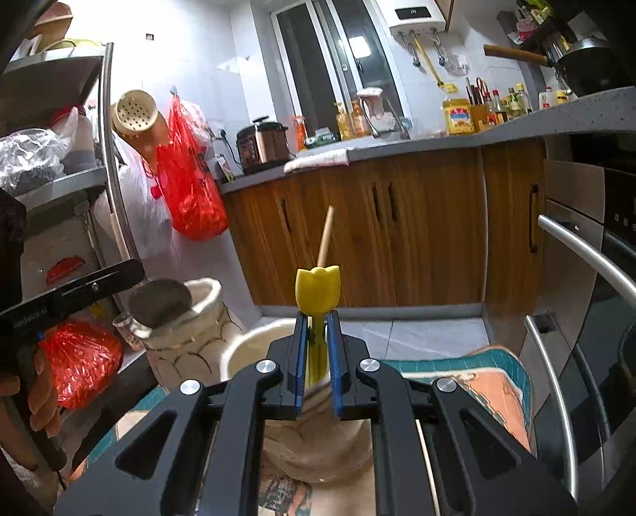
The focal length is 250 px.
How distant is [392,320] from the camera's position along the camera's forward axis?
1110mm

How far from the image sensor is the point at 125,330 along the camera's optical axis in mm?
430

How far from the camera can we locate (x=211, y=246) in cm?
111.0

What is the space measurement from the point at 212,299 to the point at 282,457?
0.119 m

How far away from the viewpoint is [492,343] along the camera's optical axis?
2.332 ft

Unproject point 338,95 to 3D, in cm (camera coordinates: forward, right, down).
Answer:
(137.4, 15.5, -111.9)

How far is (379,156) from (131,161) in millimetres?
851

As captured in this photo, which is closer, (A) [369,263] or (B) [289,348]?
(B) [289,348]

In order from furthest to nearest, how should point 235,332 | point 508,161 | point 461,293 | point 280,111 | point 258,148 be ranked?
1. point 280,111
2. point 258,148
3. point 461,293
4. point 508,161
5. point 235,332

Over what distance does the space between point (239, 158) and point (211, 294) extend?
1.194 m

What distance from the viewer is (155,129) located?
0.763 metres

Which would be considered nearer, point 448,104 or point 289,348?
point 289,348

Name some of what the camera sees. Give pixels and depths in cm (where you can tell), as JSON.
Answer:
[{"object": "oven", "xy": [588, 317]}, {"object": "wooden stick", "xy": [326, 238]}, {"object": "metal rack", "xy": [107, 158]}, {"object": "patterned mat", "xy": [497, 381], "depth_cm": 17.5}]

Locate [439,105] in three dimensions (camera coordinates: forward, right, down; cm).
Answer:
(103.1, 69.5, -86.4)

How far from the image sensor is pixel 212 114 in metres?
1.100

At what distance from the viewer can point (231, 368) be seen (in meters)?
0.139

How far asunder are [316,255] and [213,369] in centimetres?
96.7

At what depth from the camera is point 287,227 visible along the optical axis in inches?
43.26
